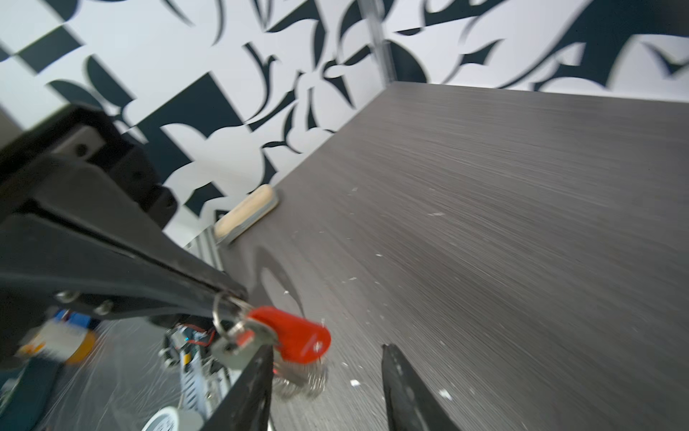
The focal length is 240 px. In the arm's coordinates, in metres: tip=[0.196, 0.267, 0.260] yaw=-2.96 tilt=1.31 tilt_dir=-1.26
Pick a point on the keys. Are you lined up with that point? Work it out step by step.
Keys: at (239, 338)
Where the gripper would land, going straight down: below the picture
Offset right in the picture ≈ -0.033 m
Offset up in the picture ≈ 0.007 m
Picture right, in the arm's axes = (cos(yaw), sin(yaw)) = (cos(-2.96), sin(-2.96)) = (-0.984, -0.181)
Picture up, in the arm's axes = (-sin(yaw), cos(yaw)) = (0.181, -0.984)
Move = offset right * picture right + offset up * picture up = -0.033 * (-0.984, -0.181) + 0.007 * (0.181, -0.984) = (0.034, -0.001) m
Goal = tip + move = (0.196, 0.267) + (0.034, -0.001) = (0.230, 0.266) m
Distance to move = sqrt(0.034^2 + (-0.001)^2) = 0.034 m
Lined up (within 0.02 m)? 0.034 >= 0.02, so no
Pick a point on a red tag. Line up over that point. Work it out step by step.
Red tag: at (295, 336)
Where the gripper would land, going straight down: below the picture
Offset right in the picture ≈ -0.019 m
Offset up in the picture ≈ 0.012 m
Picture right, in the arm's axes = (cos(yaw), sin(yaw)) = (cos(-2.96), sin(-2.96)) = (-0.984, -0.181)
Picture up, in the arm's axes = (-sin(yaw), cos(yaw)) = (0.181, -0.984)
Move = offset right * picture right + offset up * picture up = -0.019 * (-0.984, -0.181) + 0.012 * (0.181, -0.984) = (0.021, -0.008) m
Goal = tip + move = (0.196, 0.267) + (0.021, -0.008) = (0.217, 0.259) m
Distance to move = sqrt(0.021^2 + (-0.008)^2) = 0.022 m
Lined up to begin with (within 0.02 m)? 0.022 >= 0.02, so no
